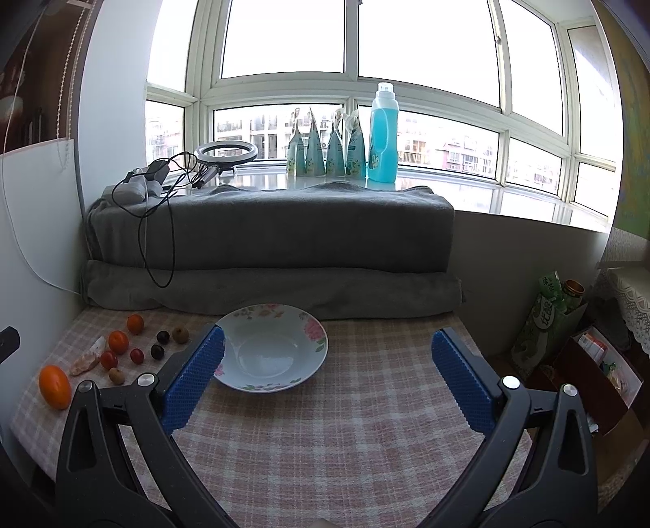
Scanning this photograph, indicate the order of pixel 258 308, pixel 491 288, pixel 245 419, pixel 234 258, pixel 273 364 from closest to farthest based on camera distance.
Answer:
pixel 245 419 < pixel 273 364 < pixel 258 308 < pixel 234 258 < pixel 491 288

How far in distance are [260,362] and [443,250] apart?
0.37m

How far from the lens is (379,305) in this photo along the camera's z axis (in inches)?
16.52

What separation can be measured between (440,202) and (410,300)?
0.19m

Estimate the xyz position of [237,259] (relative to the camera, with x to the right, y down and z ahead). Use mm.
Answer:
(-161, 5, 437)

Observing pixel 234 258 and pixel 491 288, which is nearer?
pixel 234 258

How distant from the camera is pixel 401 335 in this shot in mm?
389

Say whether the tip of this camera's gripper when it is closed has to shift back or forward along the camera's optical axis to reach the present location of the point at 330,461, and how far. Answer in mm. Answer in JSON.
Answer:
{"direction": "forward", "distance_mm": 69}

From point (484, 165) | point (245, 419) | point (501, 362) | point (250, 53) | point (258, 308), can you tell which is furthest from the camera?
point (484, 165)

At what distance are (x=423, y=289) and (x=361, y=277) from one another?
0.377ft

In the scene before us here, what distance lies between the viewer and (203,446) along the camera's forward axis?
0.20 meters

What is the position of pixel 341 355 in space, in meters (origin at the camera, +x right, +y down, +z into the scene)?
(0.022, 0.148, 0.352)

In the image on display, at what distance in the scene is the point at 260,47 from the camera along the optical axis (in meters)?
0.85

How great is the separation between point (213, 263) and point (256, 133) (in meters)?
0.88

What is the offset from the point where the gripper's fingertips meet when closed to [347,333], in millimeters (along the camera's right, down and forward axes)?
(34, 89, 268)

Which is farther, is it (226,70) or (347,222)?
(226,70)

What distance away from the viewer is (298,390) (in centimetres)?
29.2

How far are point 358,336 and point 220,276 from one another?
0.862 ft

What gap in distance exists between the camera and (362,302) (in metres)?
0.42

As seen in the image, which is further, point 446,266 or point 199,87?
point 199,87

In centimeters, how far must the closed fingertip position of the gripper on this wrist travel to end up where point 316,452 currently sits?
19.2

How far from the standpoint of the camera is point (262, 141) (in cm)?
108.5

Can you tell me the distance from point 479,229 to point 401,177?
0.43 meters

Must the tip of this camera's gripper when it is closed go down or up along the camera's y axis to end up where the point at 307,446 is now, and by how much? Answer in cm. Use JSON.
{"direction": "down", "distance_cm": 17.2}

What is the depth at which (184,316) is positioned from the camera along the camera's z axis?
0.41 m

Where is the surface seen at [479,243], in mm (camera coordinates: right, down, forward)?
(311, -28, 442)

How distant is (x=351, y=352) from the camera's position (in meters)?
0.36
